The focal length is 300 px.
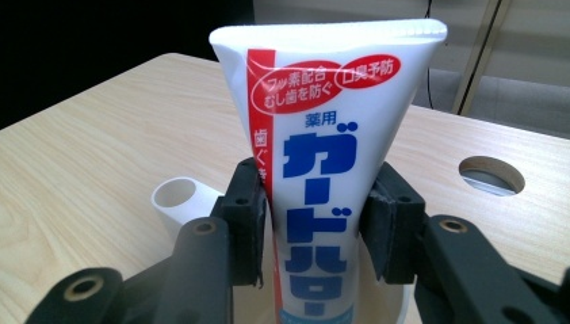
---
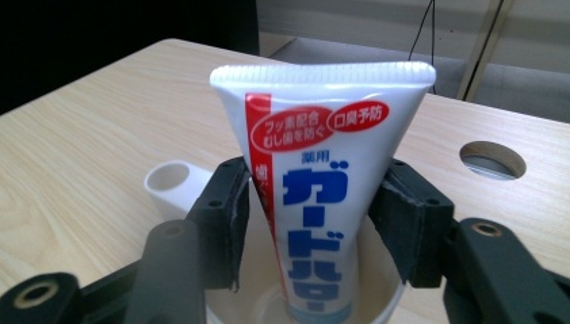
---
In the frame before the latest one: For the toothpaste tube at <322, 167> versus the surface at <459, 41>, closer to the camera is the toothpaste tube at <322, 167>.
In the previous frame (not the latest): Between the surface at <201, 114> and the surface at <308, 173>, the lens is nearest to the surface at <308, 173>.
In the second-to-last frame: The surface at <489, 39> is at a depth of one hundred thirteen centimetres.
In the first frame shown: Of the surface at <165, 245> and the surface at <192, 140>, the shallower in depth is the surface at <165, 245>.
